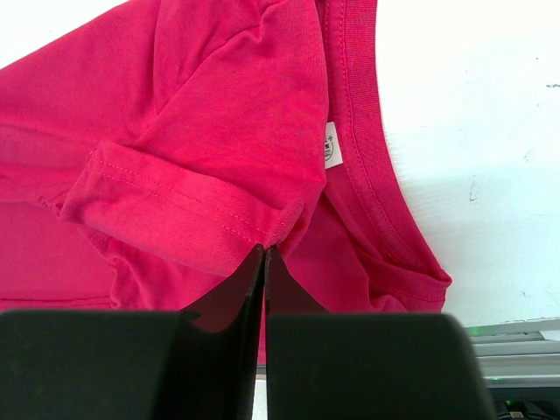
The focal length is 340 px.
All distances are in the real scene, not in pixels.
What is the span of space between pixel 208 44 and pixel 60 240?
182 millimetres

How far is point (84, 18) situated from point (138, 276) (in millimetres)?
167

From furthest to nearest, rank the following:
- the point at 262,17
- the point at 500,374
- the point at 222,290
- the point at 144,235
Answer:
1. the point at 500,374
2. the point at 144,235
3. the point at 262,17
4. the point at 222,290

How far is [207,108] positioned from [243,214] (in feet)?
0.21

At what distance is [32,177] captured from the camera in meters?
0.23

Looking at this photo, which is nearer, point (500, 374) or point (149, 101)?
point (149, 101)

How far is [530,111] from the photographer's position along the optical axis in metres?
0.18

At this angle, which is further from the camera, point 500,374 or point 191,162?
point 500,374

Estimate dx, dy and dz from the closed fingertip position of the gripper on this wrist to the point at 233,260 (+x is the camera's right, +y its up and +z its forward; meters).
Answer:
(-0.019, -0.007, 0.032)

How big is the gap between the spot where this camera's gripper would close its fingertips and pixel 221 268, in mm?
45

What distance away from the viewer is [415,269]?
207 mm

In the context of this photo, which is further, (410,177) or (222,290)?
(410,177)

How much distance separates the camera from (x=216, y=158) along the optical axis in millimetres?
201

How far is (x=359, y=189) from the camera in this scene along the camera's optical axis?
0.20m

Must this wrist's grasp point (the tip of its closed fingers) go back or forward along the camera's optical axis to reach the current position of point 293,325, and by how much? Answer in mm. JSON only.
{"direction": "back", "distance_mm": 117}

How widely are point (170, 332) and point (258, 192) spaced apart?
0.16m

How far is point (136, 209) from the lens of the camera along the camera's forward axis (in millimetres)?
202

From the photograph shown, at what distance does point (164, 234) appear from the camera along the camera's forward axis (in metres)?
0.19

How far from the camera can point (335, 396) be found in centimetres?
2.9

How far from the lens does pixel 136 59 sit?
19.9 cm

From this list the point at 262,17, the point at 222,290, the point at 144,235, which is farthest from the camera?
the point at 144,235

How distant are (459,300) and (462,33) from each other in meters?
0.16

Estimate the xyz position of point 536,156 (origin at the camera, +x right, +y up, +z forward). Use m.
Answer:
(0.141, 0.033, 0.187)

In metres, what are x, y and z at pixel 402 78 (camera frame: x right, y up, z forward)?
(0.066, 0.074, 0.185)

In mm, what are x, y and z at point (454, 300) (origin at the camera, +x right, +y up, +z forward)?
(114, -56, 223)

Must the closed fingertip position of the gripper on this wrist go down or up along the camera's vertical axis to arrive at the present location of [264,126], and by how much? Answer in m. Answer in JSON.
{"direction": "up", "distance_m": 0.067}

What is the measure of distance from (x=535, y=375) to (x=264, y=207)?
221mm
